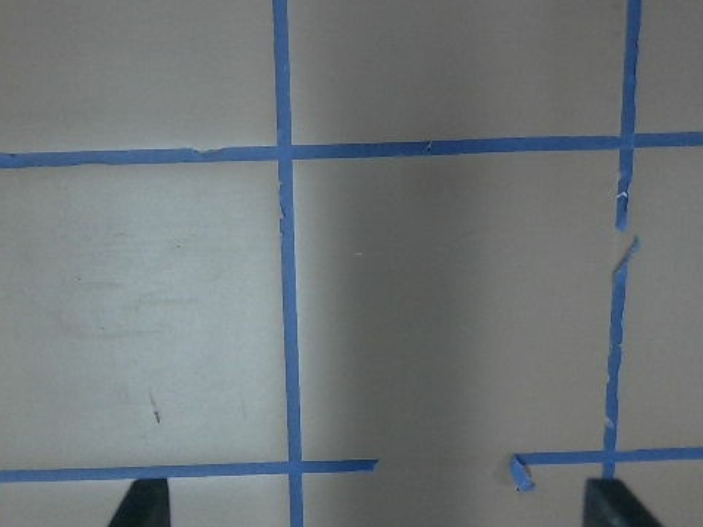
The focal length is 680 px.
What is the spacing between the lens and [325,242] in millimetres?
486

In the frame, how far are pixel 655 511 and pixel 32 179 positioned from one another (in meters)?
0.530

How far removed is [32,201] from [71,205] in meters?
0.027

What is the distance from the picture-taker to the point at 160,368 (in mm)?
497

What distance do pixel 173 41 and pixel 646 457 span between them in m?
0.464

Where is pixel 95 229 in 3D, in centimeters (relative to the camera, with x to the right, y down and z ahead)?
(-18.1, -2.4, 47.4)

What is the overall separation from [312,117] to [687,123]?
26.2 centimetres

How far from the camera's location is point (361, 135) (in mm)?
472

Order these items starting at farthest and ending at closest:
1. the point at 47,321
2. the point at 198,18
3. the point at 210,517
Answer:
the point at 210,517 → the point at 47,321 → the point at 198,18

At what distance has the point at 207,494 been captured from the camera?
52.0cm

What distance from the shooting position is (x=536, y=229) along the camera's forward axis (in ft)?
1.615

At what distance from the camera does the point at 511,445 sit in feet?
1.722

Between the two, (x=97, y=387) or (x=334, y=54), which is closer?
(x=334, y=54)

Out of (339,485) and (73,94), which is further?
(339,485)

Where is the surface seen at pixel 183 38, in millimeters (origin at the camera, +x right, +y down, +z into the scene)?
(-113, -152, 452)

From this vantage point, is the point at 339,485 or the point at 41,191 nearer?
the point at 41,191

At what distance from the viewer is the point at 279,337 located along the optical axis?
19.60 inches

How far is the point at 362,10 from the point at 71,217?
0.248 meters

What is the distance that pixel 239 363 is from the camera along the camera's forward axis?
0.500m

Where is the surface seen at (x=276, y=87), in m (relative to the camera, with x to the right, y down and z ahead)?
(-0.052, -0.121, 0.462)

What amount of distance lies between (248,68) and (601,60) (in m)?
0.241

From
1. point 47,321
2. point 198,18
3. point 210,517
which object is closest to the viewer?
point 198,18

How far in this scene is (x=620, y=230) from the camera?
1.628 ft
